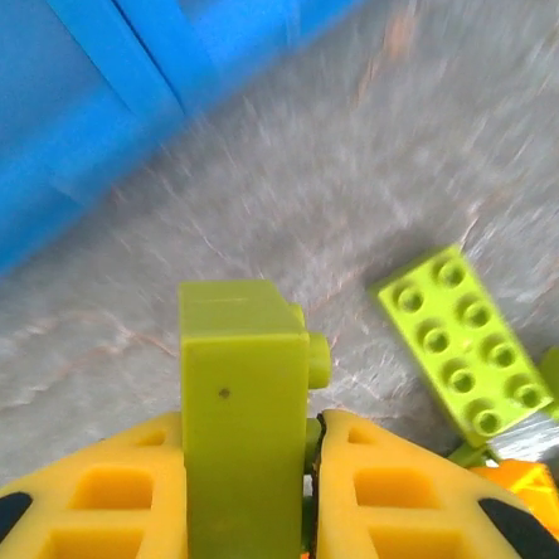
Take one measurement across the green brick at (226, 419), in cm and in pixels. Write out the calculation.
Real size ≈ 1.9 cm
Edges: (181, 420), (305, 418)
Apparent size = √((305 - 181)² + (420 - 418)²) = 124 px
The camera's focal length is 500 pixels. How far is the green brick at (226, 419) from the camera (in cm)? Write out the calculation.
Distance from the camera = focal length × real size / apparent size = 500 × 1.9 / 124 = 7.7 cm
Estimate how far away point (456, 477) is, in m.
0.067
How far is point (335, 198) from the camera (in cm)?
18.8
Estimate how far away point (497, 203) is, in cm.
18.7
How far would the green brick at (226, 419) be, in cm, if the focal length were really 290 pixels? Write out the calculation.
Distance from the camera = focal length × real size / apparent size = 290 × 1.9 / 124 = 4.4 cm
